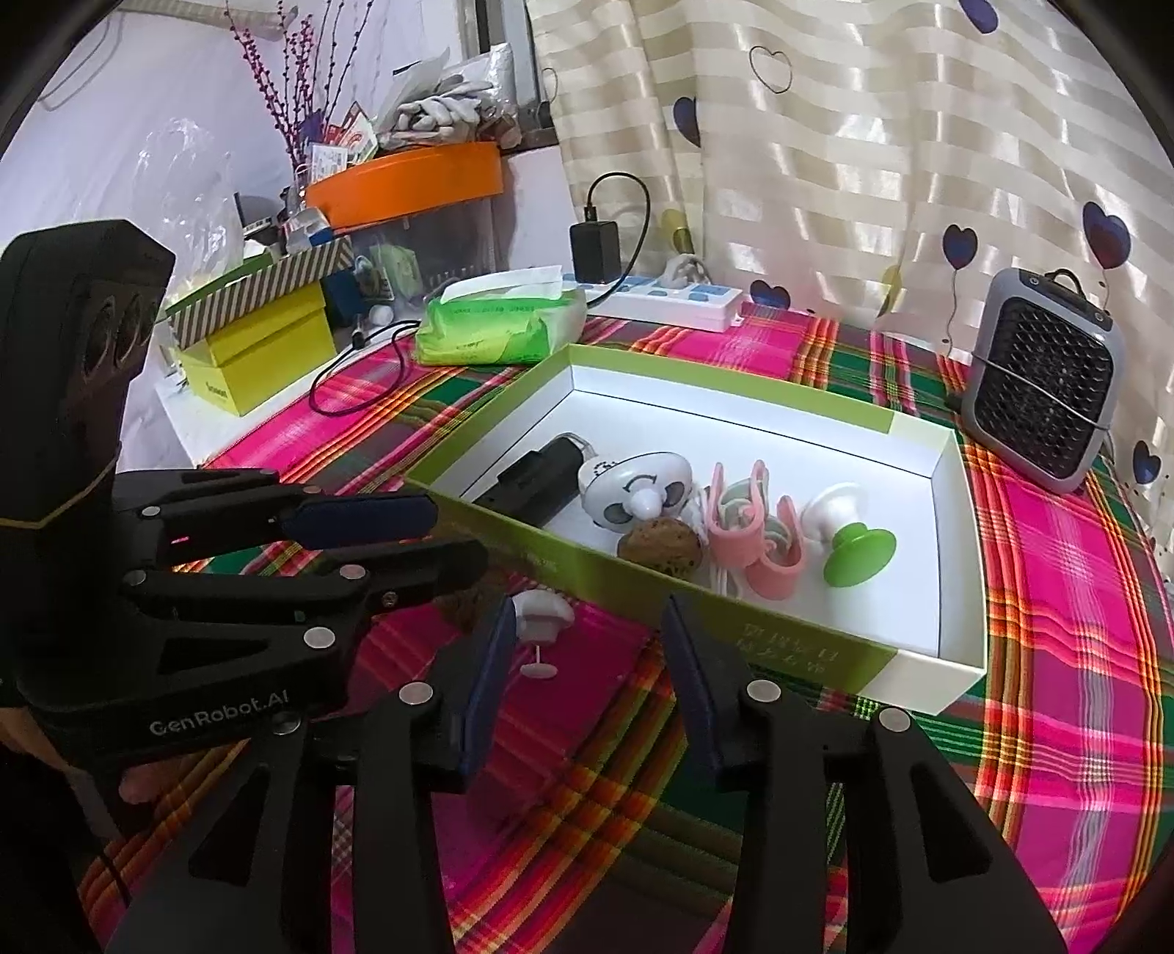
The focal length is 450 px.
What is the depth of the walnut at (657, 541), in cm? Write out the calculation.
Actual size ≈ 3.0 cm
Endpoints: (627, 532), (703, 556)
Size in pixels = √((703 - 627)² + (556 - 532)²) = 80 px
Depth = focal length × actual size / size in pixels = 450 × 3.0 / 80 = 16.9 cm
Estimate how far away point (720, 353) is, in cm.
34.3
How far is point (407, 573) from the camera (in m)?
0.121
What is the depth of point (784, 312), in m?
0.426
